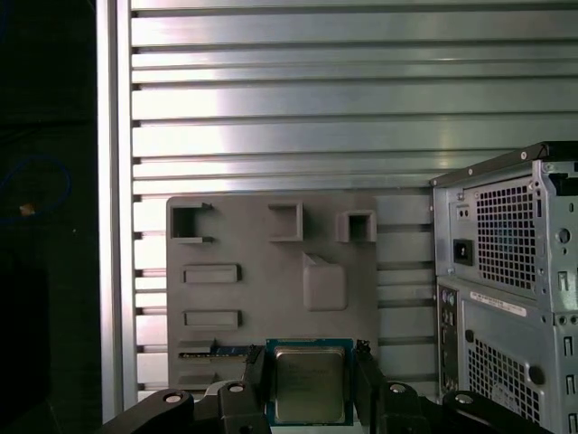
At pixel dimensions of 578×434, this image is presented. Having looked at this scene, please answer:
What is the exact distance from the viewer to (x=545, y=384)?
216 millimetres

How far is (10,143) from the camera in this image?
122.4 cm

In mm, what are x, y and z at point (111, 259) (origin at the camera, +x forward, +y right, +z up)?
(377, -189, -41)

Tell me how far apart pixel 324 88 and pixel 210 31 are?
13.8cm

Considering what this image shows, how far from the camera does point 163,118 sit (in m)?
0.381

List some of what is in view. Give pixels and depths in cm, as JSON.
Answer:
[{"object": "grey holder tray", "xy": [271, 272], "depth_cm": 37.1}, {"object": "cpu", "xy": [310, 385], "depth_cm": 14.7}]

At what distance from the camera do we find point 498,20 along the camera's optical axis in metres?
0.387

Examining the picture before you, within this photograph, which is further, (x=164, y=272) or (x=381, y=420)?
(x=164, y=272)

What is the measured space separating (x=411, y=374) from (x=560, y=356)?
0.192m

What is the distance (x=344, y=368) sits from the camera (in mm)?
149

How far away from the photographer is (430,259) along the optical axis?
379mm

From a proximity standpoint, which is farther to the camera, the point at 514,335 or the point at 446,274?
the point at 446,274

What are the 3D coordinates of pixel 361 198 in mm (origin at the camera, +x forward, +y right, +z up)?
(376, 76, 24)

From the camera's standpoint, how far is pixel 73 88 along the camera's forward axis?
1.232m

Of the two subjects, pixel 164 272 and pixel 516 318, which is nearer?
pixel 516 318

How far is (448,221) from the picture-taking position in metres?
0.367

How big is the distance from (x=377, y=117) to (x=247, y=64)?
151 millimetres

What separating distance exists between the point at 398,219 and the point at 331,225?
2.87 inches
